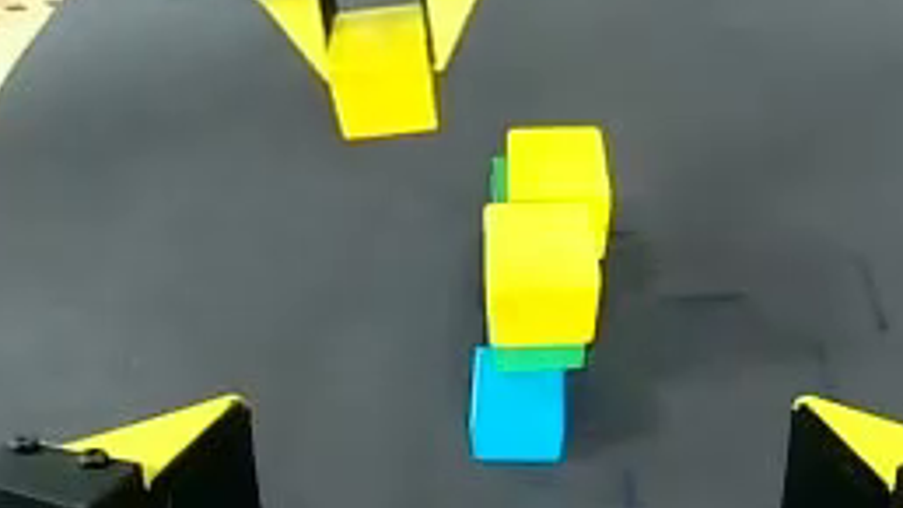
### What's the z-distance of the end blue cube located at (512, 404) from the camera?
It's roughly 9.0in from the lens.

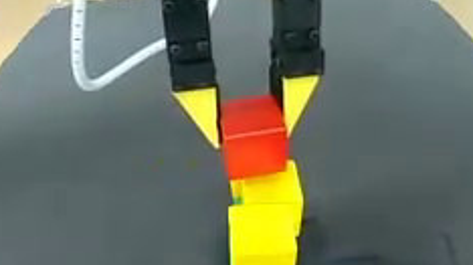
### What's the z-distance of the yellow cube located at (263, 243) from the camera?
It's roughly 7.6in from the lens.

